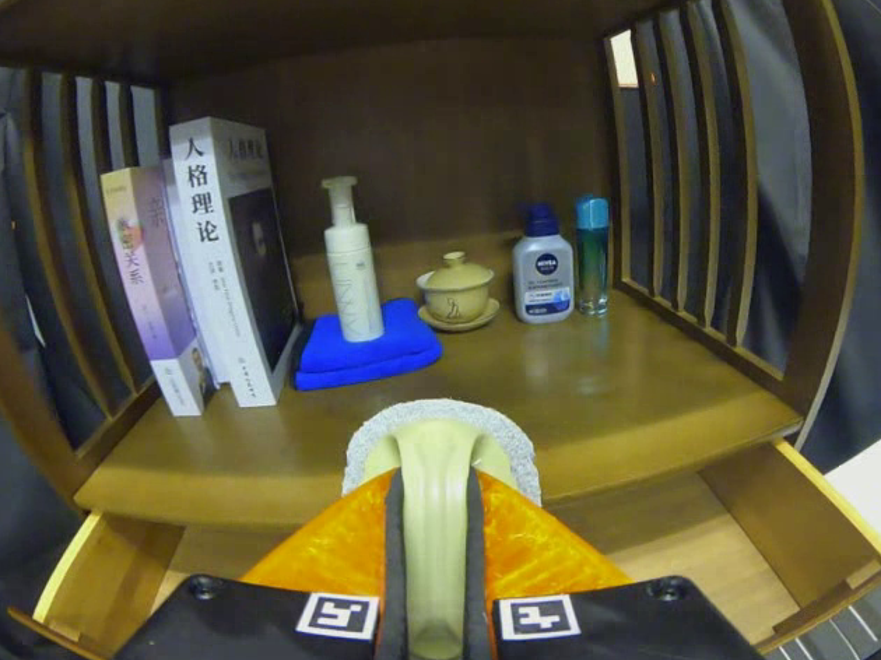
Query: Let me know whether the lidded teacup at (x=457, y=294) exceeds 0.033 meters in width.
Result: yes
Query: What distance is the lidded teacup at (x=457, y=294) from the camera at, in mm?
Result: ~457 millimeters
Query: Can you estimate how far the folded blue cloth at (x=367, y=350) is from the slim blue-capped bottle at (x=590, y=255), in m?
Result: ~0.259 meters
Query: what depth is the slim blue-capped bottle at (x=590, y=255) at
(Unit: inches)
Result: ~18.7 inches
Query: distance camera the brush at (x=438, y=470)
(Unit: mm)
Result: ~129 millimeters
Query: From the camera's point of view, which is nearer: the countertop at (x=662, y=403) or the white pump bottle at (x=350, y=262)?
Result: the countertop
